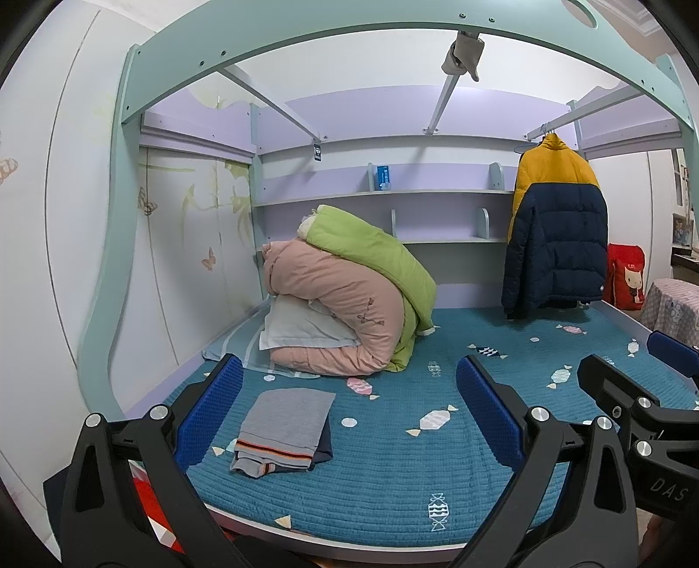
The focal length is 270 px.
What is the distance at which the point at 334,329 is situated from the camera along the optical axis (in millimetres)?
898

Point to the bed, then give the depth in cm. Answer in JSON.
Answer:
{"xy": [371, 471], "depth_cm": 49.6}

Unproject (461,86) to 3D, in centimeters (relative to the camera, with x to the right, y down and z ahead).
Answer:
(57.5, -101.2, 102.2)

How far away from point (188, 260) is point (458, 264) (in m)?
1.257

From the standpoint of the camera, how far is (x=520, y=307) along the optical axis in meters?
1.016

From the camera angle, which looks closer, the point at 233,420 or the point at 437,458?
the point at 437,458

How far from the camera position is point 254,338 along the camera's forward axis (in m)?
0.997

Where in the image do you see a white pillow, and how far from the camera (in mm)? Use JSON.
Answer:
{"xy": [302, 328], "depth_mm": 899}

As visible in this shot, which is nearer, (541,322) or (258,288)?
(541,322)

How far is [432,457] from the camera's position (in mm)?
514

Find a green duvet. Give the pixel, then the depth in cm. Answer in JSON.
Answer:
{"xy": [375, 258], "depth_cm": 93.5}

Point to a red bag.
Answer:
(627, 277)

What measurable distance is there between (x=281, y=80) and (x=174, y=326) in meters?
1.367

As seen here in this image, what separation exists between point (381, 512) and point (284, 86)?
179.1 centimetres

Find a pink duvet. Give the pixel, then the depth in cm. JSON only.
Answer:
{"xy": [331, 306], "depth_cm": 88.7}

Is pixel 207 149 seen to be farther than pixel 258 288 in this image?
No

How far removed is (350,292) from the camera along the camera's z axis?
858mm

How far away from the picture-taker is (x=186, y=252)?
2.858ft

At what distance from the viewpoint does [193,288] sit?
91.3 cm

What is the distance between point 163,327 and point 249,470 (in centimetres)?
56.6

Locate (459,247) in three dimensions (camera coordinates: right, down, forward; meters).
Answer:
(0.565, -0.183, 1.293)

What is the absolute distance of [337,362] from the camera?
857mm
